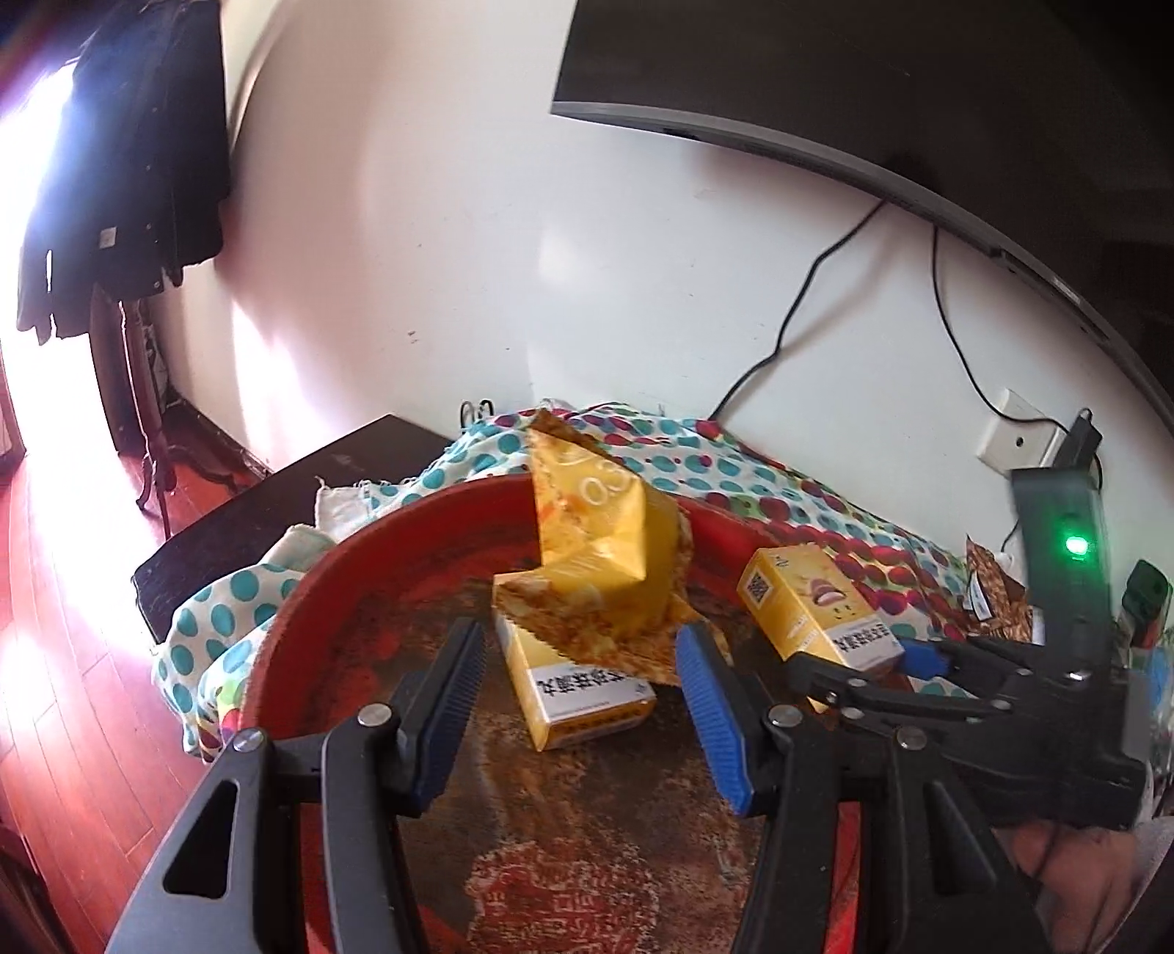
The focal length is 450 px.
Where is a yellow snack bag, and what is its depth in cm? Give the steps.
Location: (602, 558)
Edge pixels: (579, 662), (628, 469)
Span in pixels = √((628 − 579)² + (662 − 469)²) = 199 px
Real span ≈ 8.1 cm
Distance from the camera = focal length × real span / span in pixels = 450 × 8.1 / 199 = 18.3 cm
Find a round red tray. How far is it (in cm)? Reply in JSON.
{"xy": [382, 543], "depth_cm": 22.2}
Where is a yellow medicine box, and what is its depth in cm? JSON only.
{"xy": [580, 690], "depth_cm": 17.6}
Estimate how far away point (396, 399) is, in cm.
68.0
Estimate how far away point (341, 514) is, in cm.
47.8
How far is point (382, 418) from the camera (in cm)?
67.0
